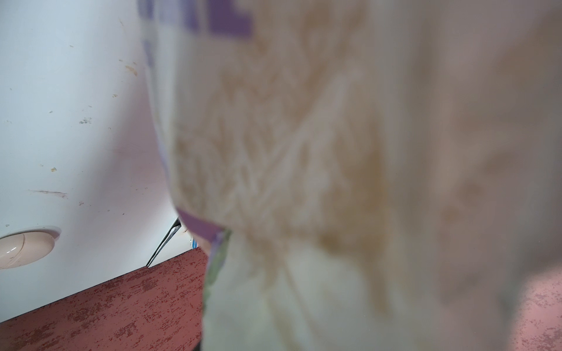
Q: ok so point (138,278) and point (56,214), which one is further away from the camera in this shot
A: I think point (138,278).
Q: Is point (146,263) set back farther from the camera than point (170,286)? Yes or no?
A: no
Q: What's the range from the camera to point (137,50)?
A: Around 15.5 centimeters.
